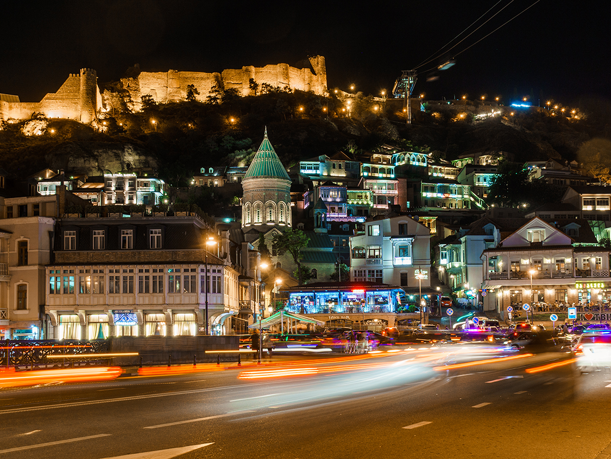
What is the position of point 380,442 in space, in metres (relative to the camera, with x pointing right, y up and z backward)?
(1.28, -3.61, -11.92)

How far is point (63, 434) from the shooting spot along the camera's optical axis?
1243 cm

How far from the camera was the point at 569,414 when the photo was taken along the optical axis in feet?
51.1

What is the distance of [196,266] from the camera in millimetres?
44997

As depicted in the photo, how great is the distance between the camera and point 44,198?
155ft

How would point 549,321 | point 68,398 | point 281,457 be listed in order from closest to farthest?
point 281,457, point 68,398, point 549,321

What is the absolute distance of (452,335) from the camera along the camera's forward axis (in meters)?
48.4

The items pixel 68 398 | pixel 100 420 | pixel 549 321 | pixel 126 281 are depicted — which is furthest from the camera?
pixel 549 321

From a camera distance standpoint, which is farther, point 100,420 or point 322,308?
point 322,308

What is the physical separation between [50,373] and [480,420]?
17377 millimetres

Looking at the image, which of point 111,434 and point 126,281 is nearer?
point 111,434

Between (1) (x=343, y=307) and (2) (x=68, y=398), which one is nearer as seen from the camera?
(2) (x=68, y=398)

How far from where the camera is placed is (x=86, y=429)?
42.8ft

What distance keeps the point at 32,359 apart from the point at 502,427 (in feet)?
76.5

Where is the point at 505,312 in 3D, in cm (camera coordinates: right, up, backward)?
(2044, -847, -7220)

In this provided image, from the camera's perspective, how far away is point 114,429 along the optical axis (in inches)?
509

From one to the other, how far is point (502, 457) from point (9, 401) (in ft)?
41.3

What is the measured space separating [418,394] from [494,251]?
5882 cm

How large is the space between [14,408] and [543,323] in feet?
191

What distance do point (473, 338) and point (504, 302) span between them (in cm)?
2643

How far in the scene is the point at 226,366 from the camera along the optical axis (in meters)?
32.0

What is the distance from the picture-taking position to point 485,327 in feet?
188

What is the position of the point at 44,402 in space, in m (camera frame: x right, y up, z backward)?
(-6.49, -4.30, -17.45)
